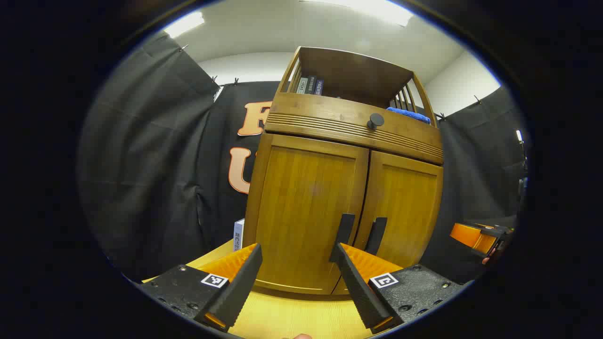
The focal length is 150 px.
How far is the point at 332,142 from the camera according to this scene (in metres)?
0.334

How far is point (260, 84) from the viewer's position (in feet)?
3.119

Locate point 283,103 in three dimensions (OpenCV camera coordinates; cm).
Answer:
(-4.5, -20.4, 36.1)

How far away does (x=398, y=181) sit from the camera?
0.326m

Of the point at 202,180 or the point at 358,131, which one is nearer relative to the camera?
the point at 358,131

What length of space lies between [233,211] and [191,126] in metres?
0.714

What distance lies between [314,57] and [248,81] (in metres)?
0.748

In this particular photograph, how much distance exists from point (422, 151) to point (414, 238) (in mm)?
281

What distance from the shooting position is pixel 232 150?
916 mm

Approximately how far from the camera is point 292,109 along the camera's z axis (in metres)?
0.354

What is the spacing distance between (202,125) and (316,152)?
37.77 inches

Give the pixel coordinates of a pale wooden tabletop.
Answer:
(292,315)

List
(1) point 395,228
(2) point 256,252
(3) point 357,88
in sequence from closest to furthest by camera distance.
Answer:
(2) point 256,252 < (1) point 395,228 < (3) point 357,88

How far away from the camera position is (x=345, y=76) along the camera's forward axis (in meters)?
0.613

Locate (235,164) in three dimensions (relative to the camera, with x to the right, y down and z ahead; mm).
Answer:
(-422, -48, 914)

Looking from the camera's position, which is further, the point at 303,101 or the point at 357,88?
the point at 357,88

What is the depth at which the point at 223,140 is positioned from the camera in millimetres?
921

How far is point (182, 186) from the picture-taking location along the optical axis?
72.4 centimetres
